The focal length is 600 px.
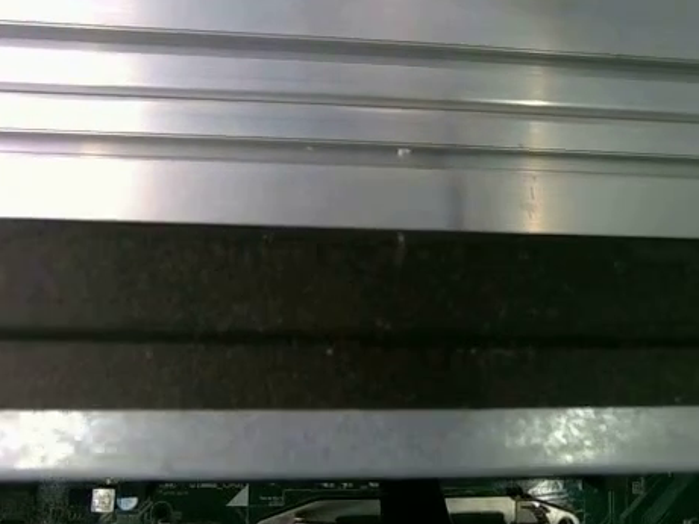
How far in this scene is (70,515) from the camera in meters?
0.184

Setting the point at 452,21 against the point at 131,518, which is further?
the point at 452,21

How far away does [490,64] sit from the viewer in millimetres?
236

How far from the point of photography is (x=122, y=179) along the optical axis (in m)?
0.227

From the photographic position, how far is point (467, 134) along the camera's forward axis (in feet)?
0.772

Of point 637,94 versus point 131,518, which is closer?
point 131,518

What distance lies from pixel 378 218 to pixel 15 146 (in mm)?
136

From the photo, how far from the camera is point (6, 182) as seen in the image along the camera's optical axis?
0.737ft

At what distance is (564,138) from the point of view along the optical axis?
0.780 ft

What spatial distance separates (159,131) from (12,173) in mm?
55

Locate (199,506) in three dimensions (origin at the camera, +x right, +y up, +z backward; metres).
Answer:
(-0.045, -0.074, -0.186)

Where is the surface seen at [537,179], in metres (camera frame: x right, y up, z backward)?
(0.076, 0.033, -0.237)

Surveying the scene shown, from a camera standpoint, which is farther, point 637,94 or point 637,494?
point 637,94

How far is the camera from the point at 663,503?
0.193 metres

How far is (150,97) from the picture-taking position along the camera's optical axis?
8.94 inches

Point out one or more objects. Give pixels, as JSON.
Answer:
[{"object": "socket", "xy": [475, 506]}]

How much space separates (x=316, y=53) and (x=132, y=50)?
2.70 inches

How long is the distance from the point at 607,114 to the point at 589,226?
48 mm
